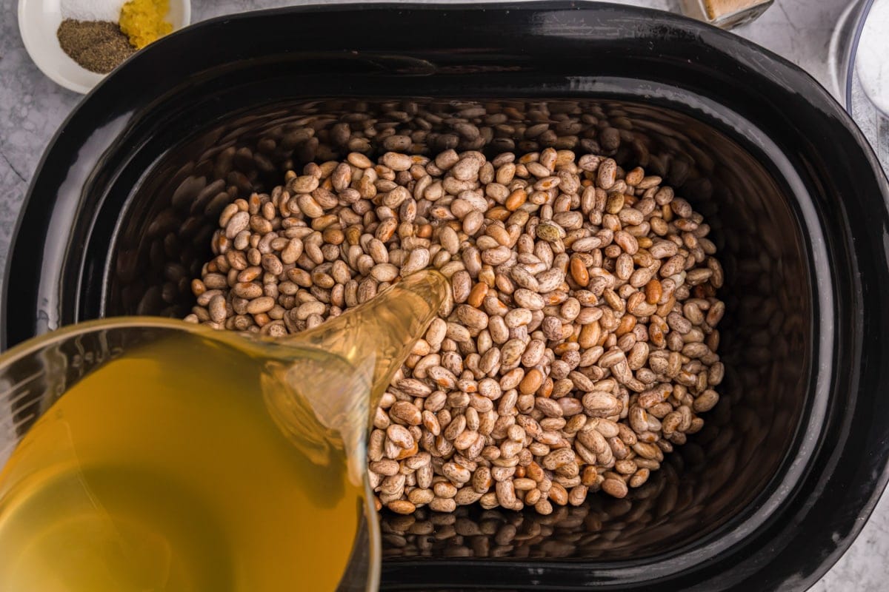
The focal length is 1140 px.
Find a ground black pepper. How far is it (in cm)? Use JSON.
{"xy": [94, 44], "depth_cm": 48.5}
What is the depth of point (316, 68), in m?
0.417
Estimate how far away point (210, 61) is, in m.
0.412
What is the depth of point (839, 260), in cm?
42.5
